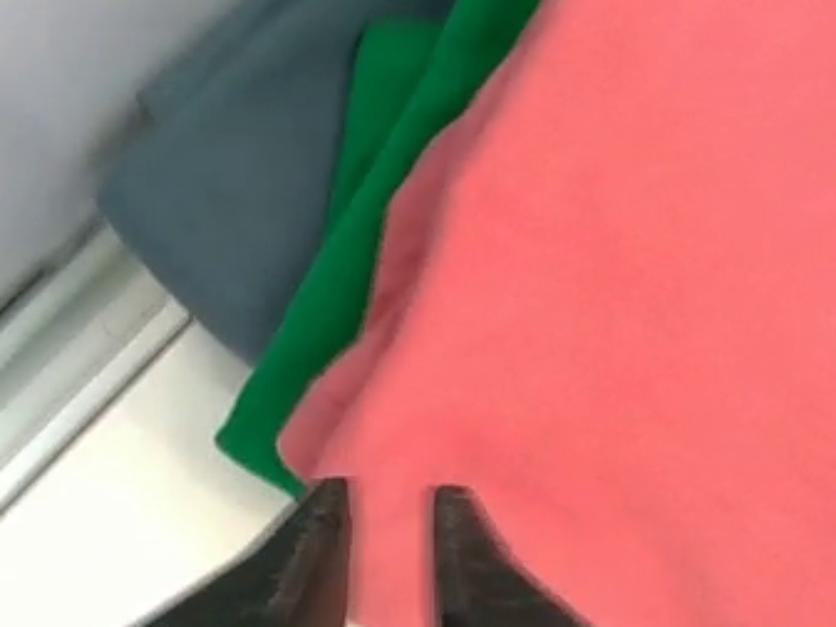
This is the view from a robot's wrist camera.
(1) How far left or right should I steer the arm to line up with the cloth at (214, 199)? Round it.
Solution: Left by 5 cm.
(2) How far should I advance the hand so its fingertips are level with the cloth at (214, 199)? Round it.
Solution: Approx. 13 cm.
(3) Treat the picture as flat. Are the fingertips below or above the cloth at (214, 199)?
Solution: Below.
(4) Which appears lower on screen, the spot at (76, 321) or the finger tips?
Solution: The finger tips.
